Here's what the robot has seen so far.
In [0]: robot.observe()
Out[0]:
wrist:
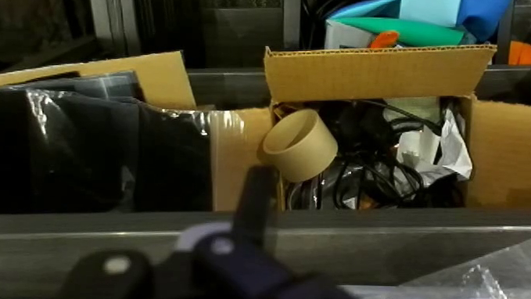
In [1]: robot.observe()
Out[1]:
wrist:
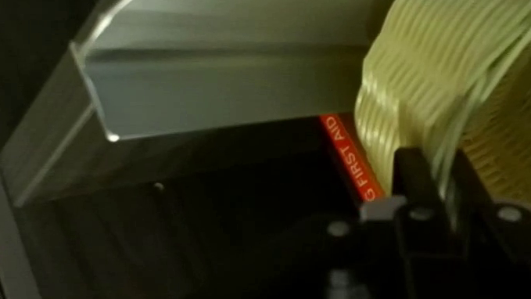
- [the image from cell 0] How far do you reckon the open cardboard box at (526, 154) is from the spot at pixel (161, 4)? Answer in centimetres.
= 62.7
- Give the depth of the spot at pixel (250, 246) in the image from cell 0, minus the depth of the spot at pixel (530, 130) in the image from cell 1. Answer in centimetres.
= -17.0
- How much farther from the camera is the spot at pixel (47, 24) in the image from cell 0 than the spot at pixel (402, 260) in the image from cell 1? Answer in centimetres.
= 83.6
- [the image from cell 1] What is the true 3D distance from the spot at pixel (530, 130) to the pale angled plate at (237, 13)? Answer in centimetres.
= 18.5
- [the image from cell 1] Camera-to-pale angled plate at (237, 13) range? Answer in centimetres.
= 18.1
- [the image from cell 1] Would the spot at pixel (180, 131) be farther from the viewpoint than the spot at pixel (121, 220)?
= no
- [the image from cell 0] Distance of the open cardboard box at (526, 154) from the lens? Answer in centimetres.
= 55.7
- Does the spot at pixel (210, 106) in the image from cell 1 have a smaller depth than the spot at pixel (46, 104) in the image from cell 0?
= yes
